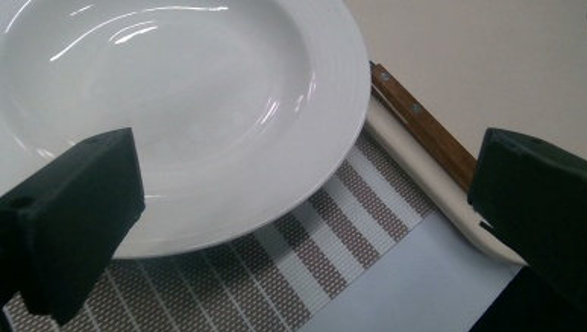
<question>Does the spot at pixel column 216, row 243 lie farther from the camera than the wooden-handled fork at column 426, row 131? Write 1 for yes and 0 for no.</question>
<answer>0</answer>
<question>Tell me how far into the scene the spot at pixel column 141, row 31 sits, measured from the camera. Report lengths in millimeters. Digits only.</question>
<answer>198</answer>
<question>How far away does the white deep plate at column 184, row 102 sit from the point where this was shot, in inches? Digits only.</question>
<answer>7.2</answer>
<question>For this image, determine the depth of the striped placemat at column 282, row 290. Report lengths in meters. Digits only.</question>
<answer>0.150</answer>
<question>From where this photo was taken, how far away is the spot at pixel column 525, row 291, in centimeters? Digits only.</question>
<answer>17.2</answer>
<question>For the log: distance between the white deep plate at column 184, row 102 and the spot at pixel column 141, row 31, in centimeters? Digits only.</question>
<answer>5.9</answer>
